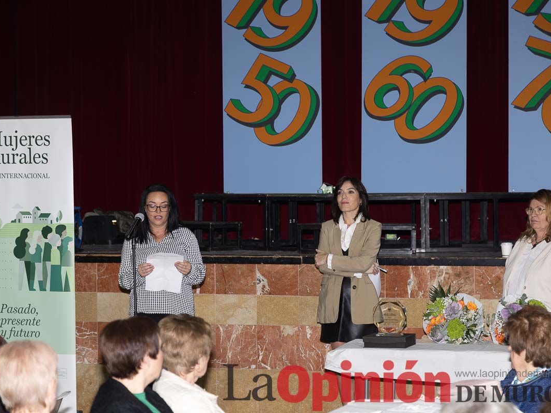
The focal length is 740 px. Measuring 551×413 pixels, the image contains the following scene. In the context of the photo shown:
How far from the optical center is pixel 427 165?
732 cm

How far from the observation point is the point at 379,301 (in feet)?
15.5

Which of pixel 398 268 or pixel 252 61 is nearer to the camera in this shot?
pixel 398 268

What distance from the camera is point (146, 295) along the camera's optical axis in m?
4.28

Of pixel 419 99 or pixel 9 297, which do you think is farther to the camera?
pixel 419 99

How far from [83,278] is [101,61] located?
3.46 meters

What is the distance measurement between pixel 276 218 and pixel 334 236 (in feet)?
6.48

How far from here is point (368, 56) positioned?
24.6 ft

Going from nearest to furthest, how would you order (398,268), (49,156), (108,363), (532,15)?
(108,363), (49,156), (398,268), (532,15)

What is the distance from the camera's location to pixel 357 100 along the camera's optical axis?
755cm

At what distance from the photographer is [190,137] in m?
8.07

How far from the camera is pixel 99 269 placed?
5.70 meters

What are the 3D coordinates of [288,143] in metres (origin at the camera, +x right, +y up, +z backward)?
(0.13, 0.65, -7.69)

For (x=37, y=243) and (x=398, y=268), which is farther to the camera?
(x=398, y=268)

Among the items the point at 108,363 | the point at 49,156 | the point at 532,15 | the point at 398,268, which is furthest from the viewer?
the point at 532,15

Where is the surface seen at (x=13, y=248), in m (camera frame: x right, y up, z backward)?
(-1.50, -0.24, -4.22)

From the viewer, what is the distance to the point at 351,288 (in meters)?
4.48

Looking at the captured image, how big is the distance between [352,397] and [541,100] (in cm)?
401

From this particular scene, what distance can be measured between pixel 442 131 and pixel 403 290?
256cm

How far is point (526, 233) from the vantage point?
13.8 feet

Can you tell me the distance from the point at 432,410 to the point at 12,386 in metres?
1.57

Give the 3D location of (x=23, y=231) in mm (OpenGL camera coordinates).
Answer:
(-1439, -143, -4215)

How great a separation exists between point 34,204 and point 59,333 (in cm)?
75
